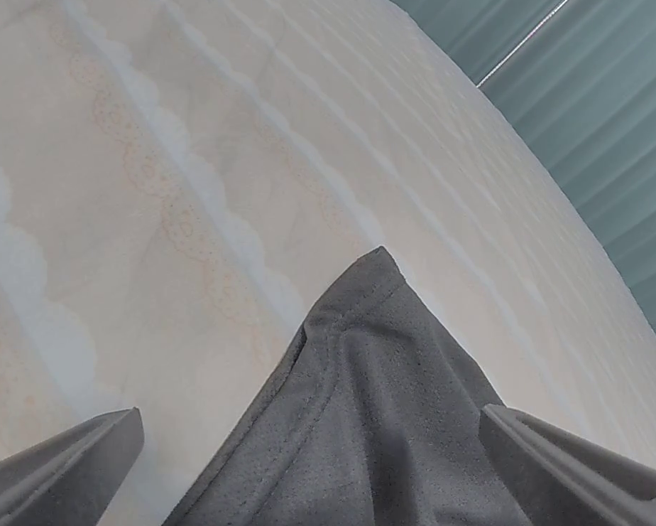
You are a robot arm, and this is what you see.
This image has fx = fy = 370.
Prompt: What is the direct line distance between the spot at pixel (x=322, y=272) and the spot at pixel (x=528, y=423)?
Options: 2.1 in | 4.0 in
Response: 4.0 in

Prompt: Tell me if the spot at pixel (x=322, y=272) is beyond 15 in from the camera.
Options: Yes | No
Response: No

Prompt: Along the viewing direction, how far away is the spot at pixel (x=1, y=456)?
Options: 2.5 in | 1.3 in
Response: 2.5 in

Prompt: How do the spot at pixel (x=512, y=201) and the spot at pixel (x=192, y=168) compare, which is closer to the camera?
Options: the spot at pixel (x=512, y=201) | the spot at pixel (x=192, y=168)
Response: the spot at pixel (x=192, y=168)

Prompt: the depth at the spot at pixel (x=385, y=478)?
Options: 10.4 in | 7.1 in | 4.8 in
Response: 4.8 in

